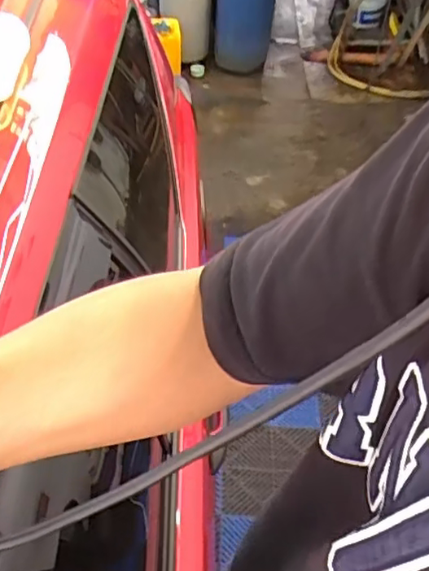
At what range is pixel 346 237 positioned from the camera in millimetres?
270

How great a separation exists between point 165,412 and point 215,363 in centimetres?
4.2

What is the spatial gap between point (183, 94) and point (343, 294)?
6.343 feet

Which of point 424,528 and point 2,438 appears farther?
point 2,438

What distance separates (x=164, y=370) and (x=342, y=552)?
0.429 ft

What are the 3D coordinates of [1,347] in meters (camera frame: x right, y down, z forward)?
(-0.118, 0.035, 0.318)

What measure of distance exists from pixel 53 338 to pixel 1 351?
0.03m

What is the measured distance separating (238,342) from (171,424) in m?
0.07

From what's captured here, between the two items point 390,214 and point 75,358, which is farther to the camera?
point 75,358

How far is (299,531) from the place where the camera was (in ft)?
1.31

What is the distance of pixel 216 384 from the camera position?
1.135 feet

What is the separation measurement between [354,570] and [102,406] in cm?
15.4

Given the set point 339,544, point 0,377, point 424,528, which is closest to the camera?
point 424,528

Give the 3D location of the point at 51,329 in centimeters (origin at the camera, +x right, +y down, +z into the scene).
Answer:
(-9.0, 2.5, 32.1)

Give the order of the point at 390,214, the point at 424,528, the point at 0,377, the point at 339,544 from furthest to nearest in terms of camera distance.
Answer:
the point at 0,377
the point at 339,544
the point at 390,214
the point at 424,528

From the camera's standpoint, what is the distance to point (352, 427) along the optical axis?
31.2cm

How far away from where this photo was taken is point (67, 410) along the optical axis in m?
0.32

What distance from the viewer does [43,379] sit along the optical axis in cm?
31.3

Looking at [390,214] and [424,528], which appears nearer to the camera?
[424,528]

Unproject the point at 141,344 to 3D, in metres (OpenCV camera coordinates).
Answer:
(-0.041, 0.033, 0.325)

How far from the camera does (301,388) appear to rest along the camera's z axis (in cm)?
24.9

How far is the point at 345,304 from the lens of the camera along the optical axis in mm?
275

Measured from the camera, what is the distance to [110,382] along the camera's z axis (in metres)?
0.33
